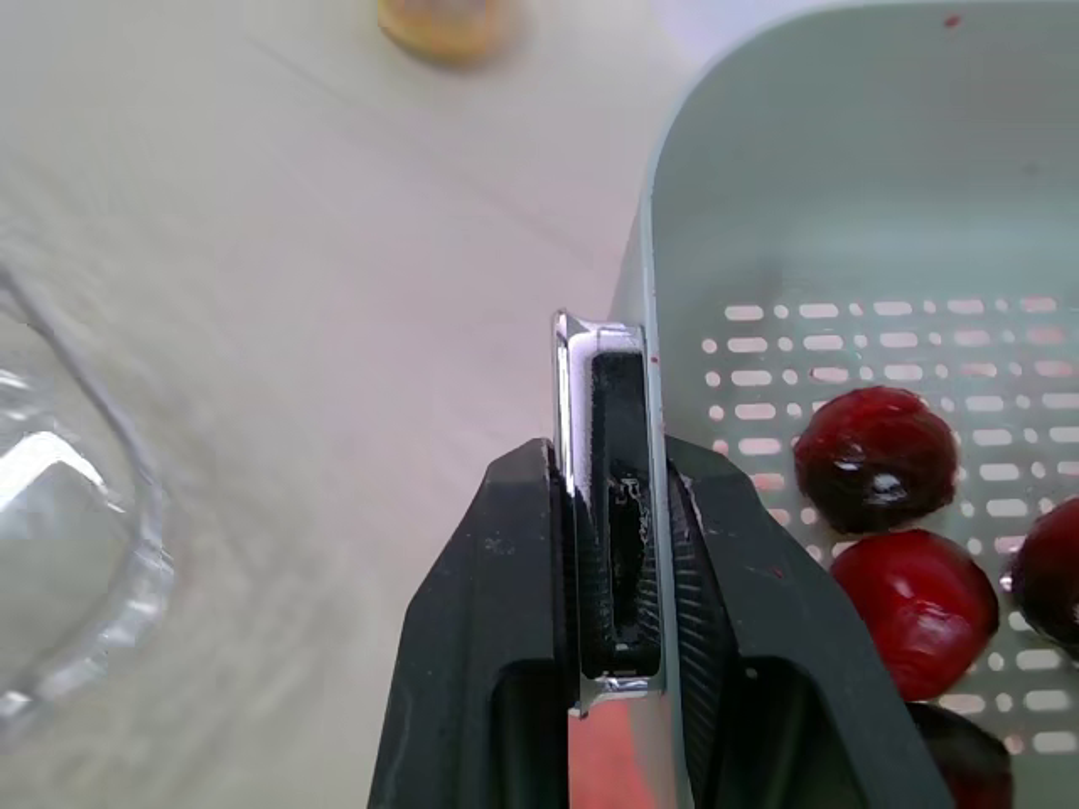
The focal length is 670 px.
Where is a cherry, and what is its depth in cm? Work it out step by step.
Position in the image: (874, 455)
Edges: (800, 483), (952, 433)
Apparent span = √((952 − 800)² + (483 − 433)²) = 160 px
Real span ≈ 3.1 cm
Distance from the camera = focal length × real span ÷ apparent span = 670 × 3.1 ÷ 160 = 13.0 cm
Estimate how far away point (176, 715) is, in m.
0.20
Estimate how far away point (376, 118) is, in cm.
31.5
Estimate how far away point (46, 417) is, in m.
0.23
